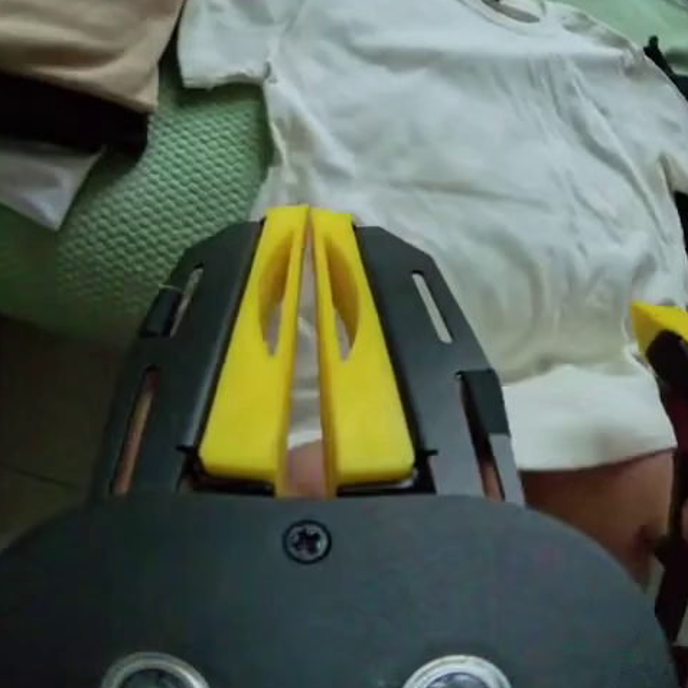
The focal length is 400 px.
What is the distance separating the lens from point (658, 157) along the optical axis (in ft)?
1.269

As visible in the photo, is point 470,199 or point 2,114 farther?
point 470,199

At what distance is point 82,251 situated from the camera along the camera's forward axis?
0.222 metres

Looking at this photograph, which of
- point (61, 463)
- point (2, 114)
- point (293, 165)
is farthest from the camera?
point (61, 463)

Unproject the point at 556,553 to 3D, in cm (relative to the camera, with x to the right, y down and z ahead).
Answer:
(3.3, 3.4, 5.6)

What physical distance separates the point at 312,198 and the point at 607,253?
285 millimetres

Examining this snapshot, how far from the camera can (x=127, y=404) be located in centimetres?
7.2

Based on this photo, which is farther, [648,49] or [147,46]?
[648,49]

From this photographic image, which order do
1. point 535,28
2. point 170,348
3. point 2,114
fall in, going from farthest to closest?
point 535,28 > point 2,114 > point 170,348

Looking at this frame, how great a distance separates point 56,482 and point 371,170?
714 mm

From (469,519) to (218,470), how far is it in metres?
0.041

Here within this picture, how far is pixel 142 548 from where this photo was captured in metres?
0.052

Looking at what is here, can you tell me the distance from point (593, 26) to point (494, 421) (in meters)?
0.596

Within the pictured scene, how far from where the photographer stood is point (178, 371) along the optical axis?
0.253ft

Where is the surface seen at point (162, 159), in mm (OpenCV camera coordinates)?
(-121, -117, 229)

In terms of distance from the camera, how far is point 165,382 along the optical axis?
0.075 metres

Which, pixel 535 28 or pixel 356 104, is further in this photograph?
pixel 535 28

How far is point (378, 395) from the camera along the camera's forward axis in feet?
0.260

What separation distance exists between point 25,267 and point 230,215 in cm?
14.7

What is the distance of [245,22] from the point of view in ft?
0.785

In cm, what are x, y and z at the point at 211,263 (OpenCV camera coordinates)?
(-3.3, -1.9, 9.6)

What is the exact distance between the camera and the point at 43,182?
0.614ft

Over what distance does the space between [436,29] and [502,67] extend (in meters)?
0.078
